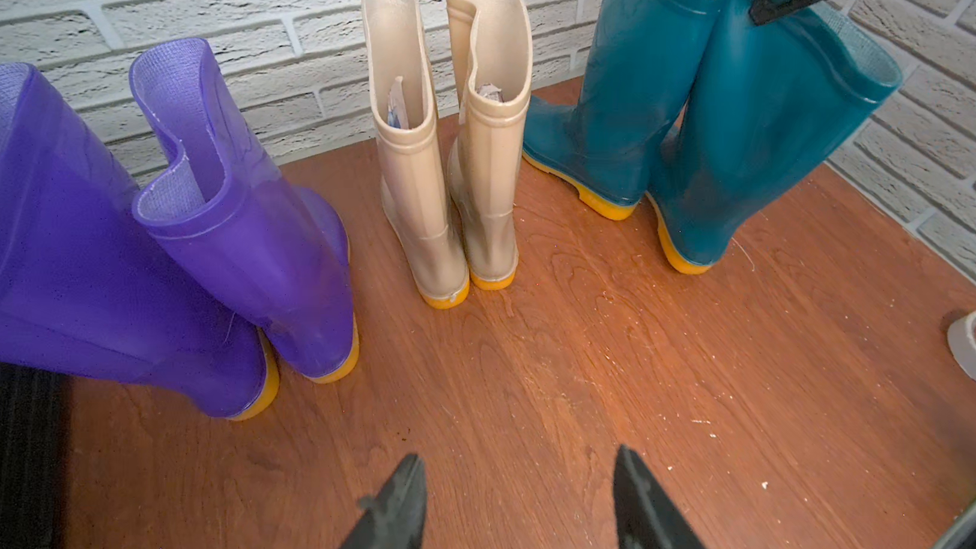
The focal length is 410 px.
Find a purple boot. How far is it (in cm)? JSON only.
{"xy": [253, 233], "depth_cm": 22.4}
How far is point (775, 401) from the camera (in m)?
0.427
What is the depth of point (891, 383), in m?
0.444
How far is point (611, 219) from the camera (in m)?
0.550
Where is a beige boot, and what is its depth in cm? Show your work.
Pixel: (413, 191)
Edges: (378, 151), (437, 140)
Apparent size = sqrt((437 - 378)^2 + (151 - 140)^2) = 60 px
Real size: about 3.8 cm
Distance = focal length * real size / apparent size = 410 * 3.8 / 60 = 26.0 cm
